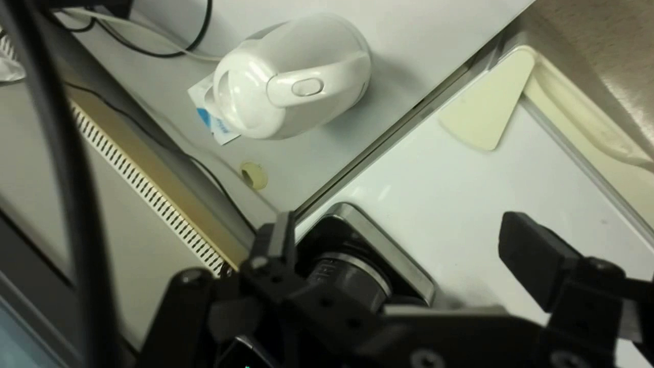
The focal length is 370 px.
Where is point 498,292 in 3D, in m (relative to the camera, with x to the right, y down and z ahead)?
(0.250, 0.156, 0.548)

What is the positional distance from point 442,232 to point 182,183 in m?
0.542

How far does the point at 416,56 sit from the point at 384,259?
0.331 metres

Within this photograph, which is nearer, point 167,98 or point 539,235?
point 539,235

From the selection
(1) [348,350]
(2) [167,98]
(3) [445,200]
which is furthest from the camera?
(2) [167,98]

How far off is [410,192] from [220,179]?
0.507 meters

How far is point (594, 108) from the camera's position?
0.420 m

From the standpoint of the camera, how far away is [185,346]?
83 millimetres

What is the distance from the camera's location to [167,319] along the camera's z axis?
0.091m

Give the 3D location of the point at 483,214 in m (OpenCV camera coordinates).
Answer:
(0.212, 0.040, 0.512)

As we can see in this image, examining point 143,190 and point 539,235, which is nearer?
point 539,235

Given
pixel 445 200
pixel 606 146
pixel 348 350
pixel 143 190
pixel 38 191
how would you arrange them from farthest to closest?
pixel 143 190 > pixel 38 191 > pixel 445 200 > pixel 606 146 > pixel 348 350

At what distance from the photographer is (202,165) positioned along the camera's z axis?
2.830 ft

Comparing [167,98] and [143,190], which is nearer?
[143,190]

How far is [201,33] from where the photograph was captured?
0.772 m

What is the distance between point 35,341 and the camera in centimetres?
57.6

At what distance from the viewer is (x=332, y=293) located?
9.5 cm

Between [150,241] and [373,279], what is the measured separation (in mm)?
481

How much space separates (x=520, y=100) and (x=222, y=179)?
0.655 metres

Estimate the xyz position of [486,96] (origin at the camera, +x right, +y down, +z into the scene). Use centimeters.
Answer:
(19.0, -10.6, 44.8)

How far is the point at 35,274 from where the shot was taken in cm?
58.8

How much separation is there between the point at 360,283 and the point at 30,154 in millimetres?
648

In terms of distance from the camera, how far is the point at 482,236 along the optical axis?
522 mm
